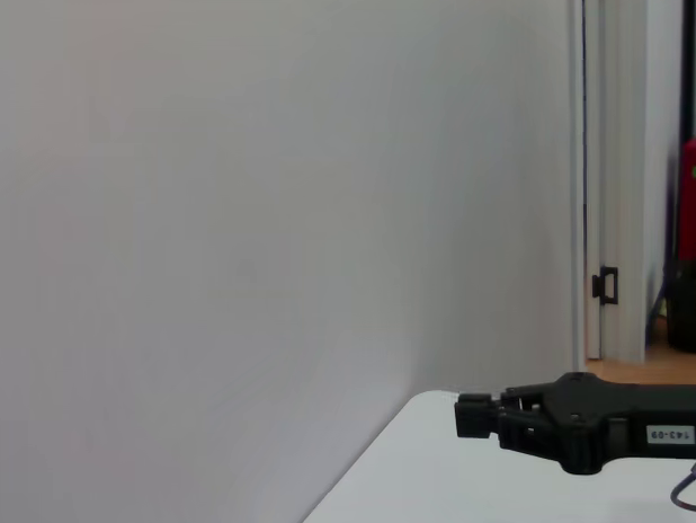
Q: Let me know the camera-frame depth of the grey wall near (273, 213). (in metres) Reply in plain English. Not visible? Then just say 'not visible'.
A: The depth of the grey wall near (273, 213) is 0.504 meters.
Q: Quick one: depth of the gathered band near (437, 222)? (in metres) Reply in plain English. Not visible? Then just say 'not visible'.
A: not visible
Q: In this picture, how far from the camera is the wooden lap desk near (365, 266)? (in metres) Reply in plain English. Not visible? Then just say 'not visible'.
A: not visible
